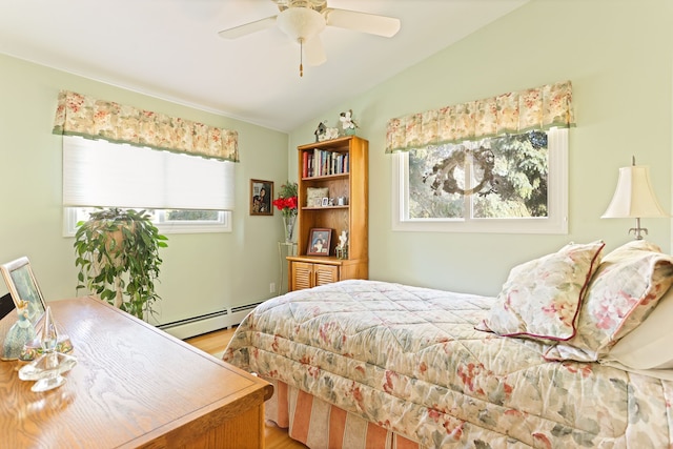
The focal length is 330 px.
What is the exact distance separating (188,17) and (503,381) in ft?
8.94

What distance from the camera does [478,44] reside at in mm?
2809

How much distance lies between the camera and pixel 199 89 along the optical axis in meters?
3.07

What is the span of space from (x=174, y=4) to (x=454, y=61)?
2262mm

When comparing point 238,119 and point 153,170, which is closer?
point 153,170

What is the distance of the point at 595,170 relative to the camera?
230cm

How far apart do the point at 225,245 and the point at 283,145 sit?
1508 millimetres

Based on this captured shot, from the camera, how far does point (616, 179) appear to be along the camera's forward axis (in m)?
2.23

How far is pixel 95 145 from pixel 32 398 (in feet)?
8.66

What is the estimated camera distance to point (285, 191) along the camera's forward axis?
4141 millimetres

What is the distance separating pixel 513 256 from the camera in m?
2.63

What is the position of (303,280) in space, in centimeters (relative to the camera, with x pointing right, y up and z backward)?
(-36, -60, -354)

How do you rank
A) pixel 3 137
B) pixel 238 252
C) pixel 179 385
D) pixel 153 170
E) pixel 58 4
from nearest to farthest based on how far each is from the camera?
1. pixel 179 385
2. pixel 58 4
3. pixel 3 137
4. pixel 153 170
5. pixel 238 252

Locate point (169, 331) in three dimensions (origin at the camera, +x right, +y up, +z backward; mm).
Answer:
(-1623, -1045, -3191)

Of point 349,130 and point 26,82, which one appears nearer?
point 26,82

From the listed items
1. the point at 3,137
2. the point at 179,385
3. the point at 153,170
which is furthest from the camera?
the point at 153,170

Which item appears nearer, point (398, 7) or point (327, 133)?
point (398, 7)

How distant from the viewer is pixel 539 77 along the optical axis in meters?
2.50

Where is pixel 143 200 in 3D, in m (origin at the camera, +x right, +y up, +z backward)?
(-1.78, 0.22, -3.02)

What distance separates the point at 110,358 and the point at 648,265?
5.42 feet

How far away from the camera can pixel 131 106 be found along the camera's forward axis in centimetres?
292

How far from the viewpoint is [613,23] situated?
7.30 feet

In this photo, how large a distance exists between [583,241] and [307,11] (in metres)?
2.39
